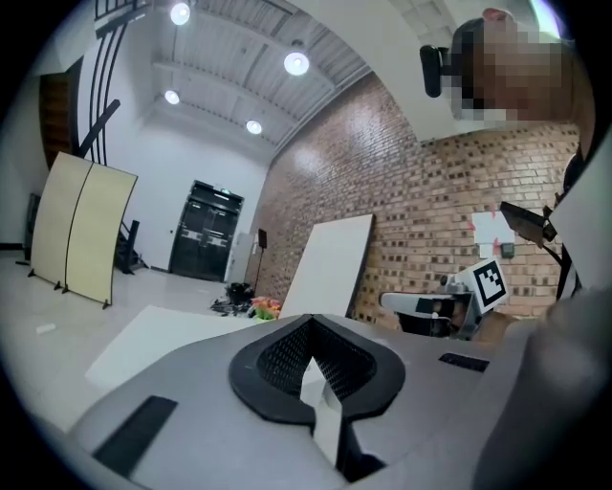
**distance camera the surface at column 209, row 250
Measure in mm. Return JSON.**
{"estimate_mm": 4507}

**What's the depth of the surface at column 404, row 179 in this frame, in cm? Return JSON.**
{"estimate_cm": 116.2}

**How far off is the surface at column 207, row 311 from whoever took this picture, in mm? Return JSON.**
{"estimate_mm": 2194}

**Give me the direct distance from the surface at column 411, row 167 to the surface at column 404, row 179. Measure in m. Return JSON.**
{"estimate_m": 0.142}

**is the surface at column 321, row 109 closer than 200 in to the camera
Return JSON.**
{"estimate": true}

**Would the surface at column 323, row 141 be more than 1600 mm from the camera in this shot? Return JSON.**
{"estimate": true}

